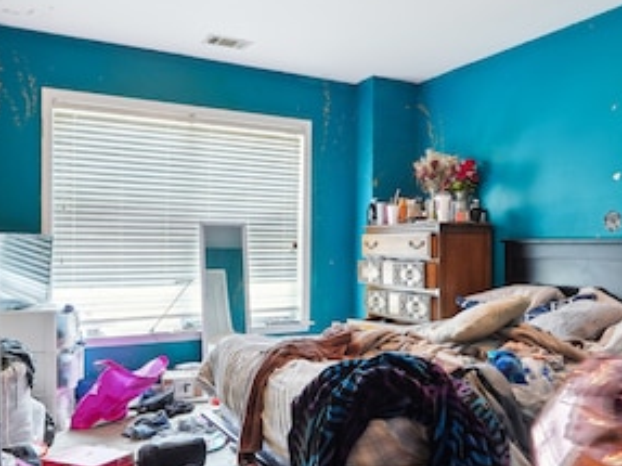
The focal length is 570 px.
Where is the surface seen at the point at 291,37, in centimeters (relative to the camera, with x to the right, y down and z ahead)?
(-11, -135, 410)

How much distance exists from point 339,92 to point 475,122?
4.29ft

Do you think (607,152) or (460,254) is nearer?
(607,152)

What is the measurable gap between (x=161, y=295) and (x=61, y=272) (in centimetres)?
72

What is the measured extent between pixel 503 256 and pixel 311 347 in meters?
2.12

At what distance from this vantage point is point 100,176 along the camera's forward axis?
4441mm

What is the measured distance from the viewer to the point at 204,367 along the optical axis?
3028 millimetres

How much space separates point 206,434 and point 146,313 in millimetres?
1397

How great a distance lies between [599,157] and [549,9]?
0.95 metres

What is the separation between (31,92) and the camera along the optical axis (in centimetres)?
422

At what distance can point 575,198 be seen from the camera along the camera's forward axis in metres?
3.58

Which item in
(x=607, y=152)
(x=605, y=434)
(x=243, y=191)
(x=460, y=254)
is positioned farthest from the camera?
(x=243, y=191)

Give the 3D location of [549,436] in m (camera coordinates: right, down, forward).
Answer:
(0.26, 0.23, 0.60)

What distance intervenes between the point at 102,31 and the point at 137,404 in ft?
8.43

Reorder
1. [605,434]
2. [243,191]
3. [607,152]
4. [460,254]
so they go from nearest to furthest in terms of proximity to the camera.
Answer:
1. [605,434]
2. [607,152]
3. [460,254]
4. [243,191]

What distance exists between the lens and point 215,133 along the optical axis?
475 centimetres

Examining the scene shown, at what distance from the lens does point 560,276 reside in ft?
11.8

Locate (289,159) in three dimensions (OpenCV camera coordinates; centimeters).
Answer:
(-16, -62, 501)

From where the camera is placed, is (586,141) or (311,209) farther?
(311,209)

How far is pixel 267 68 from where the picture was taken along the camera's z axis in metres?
4.82

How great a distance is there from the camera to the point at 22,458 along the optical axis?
289cm

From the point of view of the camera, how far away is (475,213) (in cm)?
426
